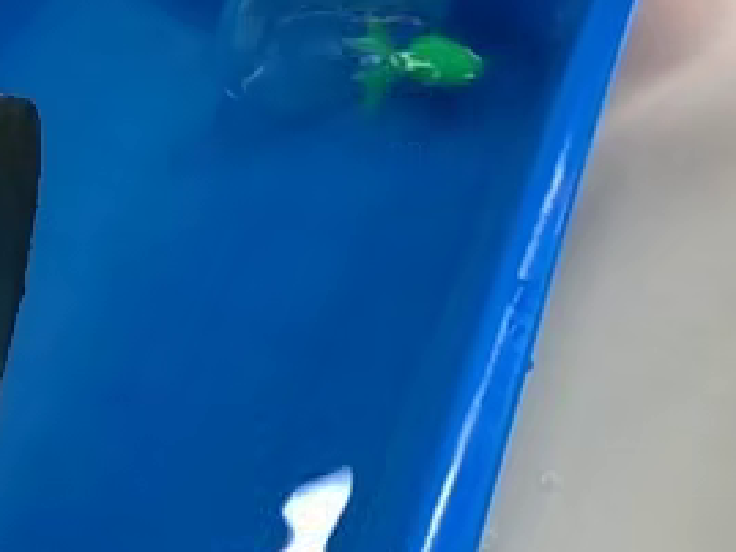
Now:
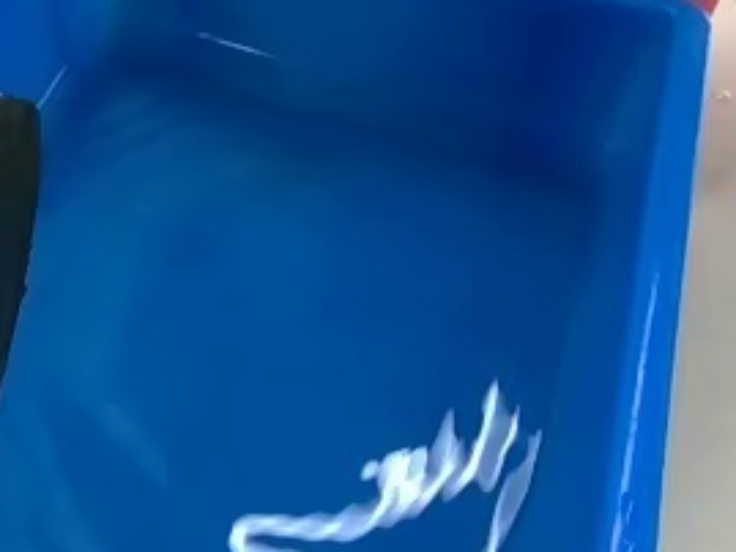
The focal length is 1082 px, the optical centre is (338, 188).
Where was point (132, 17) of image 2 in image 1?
out of view
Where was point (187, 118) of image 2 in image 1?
out of view
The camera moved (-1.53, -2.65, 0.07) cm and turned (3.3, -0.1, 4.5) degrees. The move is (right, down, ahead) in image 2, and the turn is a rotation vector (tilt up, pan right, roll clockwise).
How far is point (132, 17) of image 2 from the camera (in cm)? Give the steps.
Match in image 1: out of view, so can't triangulate
Estimated depth: about 33.4 cm
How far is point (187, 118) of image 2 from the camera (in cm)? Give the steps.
Match in image 1: out of view, so can't triangulate
Estimated depth: about 33.0 cm
